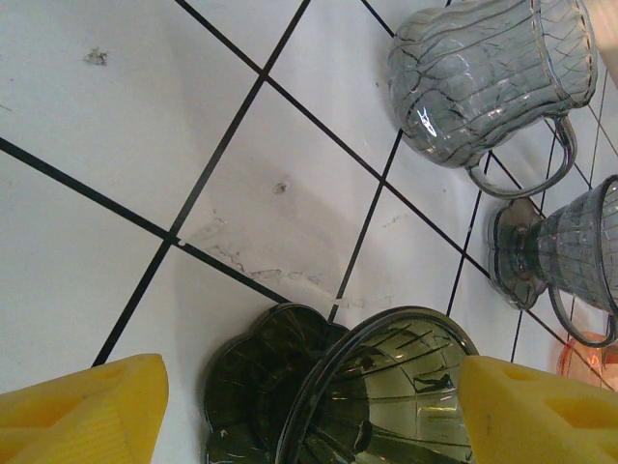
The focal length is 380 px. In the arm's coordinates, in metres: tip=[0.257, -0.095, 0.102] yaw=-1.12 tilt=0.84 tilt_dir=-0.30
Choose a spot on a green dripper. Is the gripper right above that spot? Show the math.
Green dripper: pixel (378, 386)
Where the gripper would land: (183, 330)
Offset right in the picture: about 0.079 m
Offset up in the picture: about -0.027 m
Picture right, in the arm's axes = (cos(yaw), sin(yaw)) = (cos(-1.12), sin(-1.12)) = (0.436, -0.900)
Picture up, in the arm's axes = (-sin(yaw), cos(yaw)) = (0.900, 0.436)
Move = offset right * picture right + offset up * picture up = 0.079 * (0.436, -0.900) + (-0.027) * (0.900, 0.436) = (0.010, -0.083) m
New position = tip + move = (0.257, -0.095) + (0.010, -0.083) = (0.267, -0.178) m
Distance to move = sqrt(0.010^2 + (-0.083)^2) = 0.084 m
Lined up (within 0.02 m)? 0.084 >= 0.02, so no
